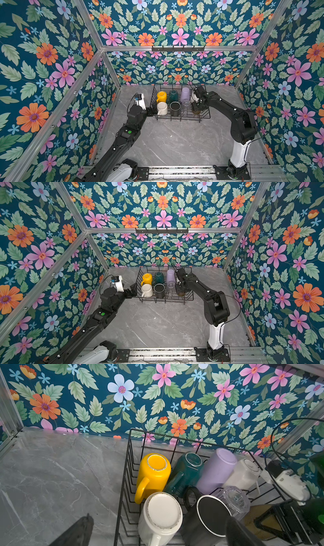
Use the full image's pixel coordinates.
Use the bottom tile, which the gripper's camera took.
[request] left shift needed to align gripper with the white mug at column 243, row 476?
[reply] no
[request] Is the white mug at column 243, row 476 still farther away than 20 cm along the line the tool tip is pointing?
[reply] yes
